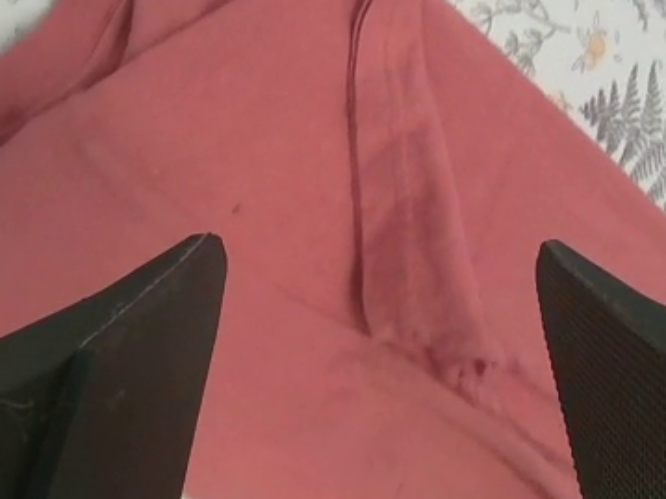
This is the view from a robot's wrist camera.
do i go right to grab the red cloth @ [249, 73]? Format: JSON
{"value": false}
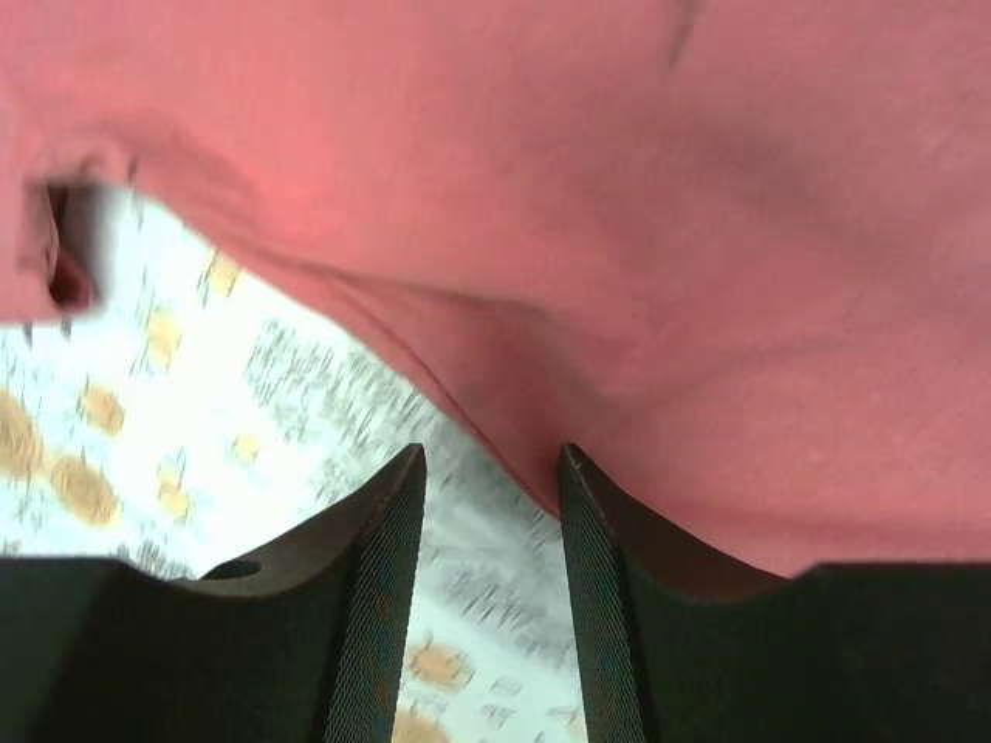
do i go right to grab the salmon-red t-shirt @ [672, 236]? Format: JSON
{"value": true}
